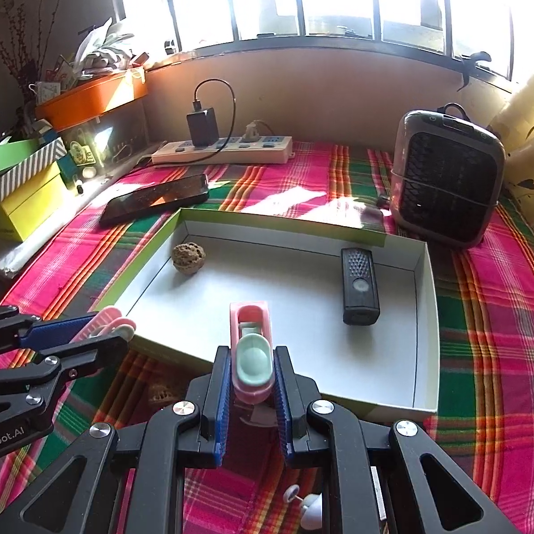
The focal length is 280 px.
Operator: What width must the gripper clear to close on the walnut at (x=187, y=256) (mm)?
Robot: 29 millimetres
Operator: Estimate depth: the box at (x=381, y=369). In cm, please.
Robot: 16.7 centimetres
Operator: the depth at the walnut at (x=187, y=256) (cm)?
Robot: 23.2 centimetres
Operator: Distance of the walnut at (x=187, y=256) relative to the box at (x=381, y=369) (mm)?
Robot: 178 millimetres
